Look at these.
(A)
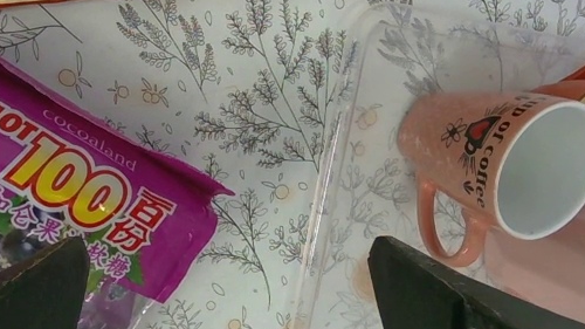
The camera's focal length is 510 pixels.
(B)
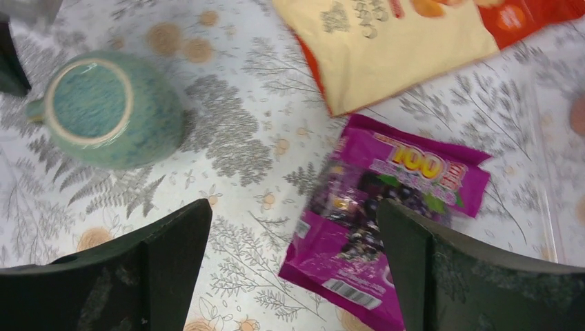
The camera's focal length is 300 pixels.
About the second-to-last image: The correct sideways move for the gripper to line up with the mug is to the right.
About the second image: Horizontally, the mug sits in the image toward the left.
